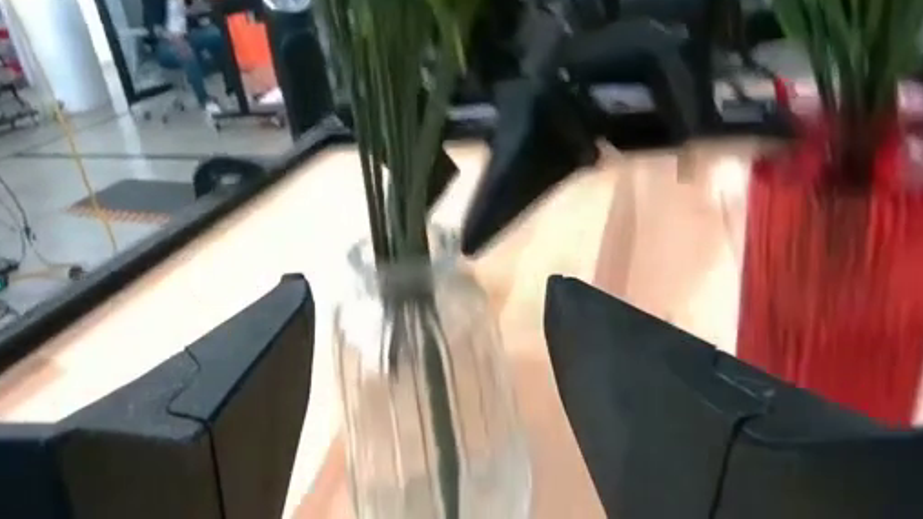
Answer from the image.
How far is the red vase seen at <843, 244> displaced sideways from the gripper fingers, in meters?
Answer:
Right 0.13 meters
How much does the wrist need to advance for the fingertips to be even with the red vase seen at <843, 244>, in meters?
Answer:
0.06 meters
